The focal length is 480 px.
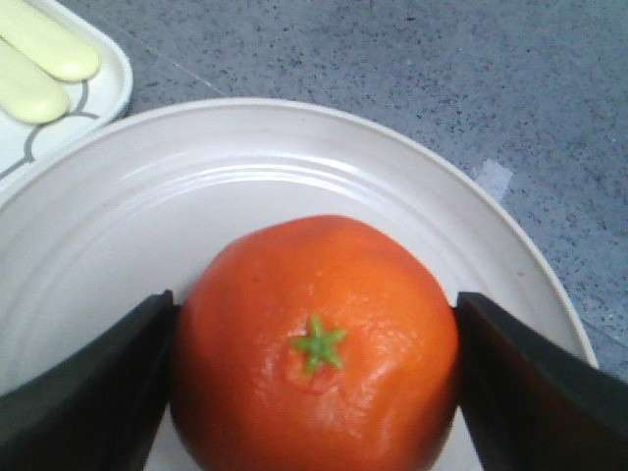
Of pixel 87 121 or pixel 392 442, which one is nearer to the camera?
pixel 392 442

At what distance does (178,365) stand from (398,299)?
4.9 cm

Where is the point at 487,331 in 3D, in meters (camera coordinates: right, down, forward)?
(0.035, 0.024, 0.097)

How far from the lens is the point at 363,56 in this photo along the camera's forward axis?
254 mm

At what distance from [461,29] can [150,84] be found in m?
0.18

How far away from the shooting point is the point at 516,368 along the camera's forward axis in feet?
0.28

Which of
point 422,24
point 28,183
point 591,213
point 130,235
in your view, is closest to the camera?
point 28,183

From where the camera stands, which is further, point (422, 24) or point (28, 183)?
point (422, 24)

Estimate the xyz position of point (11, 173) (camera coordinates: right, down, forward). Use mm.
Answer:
(-106, -14, 169)

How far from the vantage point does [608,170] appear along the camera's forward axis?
9.99 inches

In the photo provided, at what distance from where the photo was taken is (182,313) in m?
0.11

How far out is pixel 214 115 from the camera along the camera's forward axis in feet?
0.57

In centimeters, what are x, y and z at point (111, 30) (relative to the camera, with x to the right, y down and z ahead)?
(-9.2, -8.3, 22.0)

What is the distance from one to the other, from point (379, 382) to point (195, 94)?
0.16m

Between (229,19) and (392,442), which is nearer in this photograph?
(392,442)

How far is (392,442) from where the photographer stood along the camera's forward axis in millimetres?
87

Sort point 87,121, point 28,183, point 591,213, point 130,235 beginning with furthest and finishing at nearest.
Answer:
point 591,213 → point 87,121 → point 130,235 → point 28,183

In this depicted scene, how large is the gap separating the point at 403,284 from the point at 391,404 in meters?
0.02

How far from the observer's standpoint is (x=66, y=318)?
151 mm

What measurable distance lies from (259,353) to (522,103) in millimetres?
232

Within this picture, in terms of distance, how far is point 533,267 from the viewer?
7.01 inches

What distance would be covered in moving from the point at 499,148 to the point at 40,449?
229mm

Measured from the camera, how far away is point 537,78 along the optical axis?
281 mm
